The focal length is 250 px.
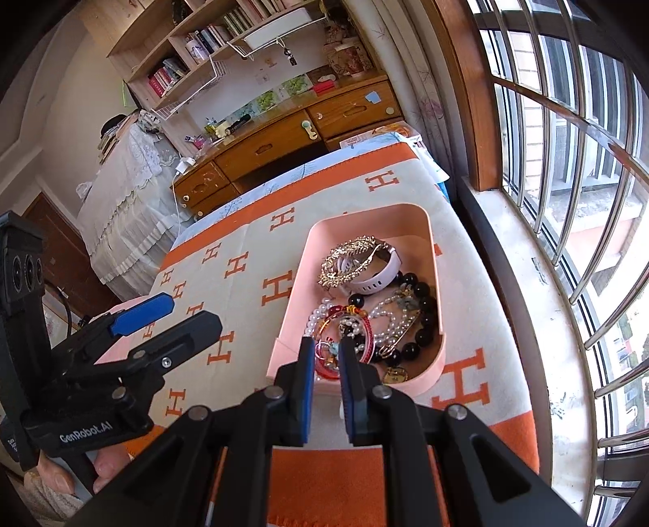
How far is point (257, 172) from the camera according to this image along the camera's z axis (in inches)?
41.63

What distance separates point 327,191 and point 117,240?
5.657 ft

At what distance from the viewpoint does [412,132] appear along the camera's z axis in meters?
0.616

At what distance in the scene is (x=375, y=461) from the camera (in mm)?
148

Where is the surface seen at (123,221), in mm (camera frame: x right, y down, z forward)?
(-1317, -381, 1185)

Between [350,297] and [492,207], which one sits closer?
[350,297]

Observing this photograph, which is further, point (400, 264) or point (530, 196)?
point (530, 196)

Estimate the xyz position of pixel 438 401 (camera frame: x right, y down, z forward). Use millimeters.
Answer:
(85, 92, 156)

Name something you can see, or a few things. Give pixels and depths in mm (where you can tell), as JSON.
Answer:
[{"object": "pink tray", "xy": [417, 253], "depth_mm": 240}, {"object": "wooden desk", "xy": [283, 138], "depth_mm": 891}, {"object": "barred window", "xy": [568, 162]}, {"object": "sill", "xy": [527, 304], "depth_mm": 445}, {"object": "white watch band", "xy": [377, 276]}, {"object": "gold hair clip", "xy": [349, 260]}]

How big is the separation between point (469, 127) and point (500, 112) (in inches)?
4.82

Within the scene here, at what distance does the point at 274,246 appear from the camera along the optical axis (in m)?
0.368

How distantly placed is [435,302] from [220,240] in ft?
1.406

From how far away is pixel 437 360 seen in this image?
134 mm

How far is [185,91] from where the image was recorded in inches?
38.82

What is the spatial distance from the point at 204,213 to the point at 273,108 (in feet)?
2.327

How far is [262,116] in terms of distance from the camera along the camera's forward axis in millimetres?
1066

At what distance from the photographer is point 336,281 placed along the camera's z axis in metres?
0.226

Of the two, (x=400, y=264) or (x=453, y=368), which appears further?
(x=400, y=264)
